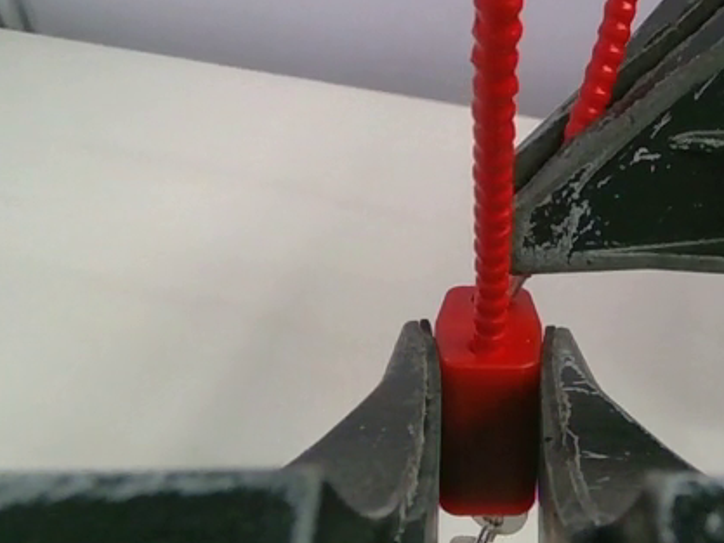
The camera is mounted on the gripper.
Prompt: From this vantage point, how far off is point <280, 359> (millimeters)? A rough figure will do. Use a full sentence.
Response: The camera sees point <280, 359> at a depth of 421 millimeters.

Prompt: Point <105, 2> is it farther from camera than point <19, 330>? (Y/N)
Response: Y

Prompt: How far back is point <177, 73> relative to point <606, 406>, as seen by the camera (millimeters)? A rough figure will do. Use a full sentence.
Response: Along the optical axis, point <177, 73> is offset behind point <606, 406> by 590 millimeters.

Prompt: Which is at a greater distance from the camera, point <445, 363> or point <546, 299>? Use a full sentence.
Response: Of point <445, 363> and point <546, 299>, the one farther from the camera is point <546, 299>.

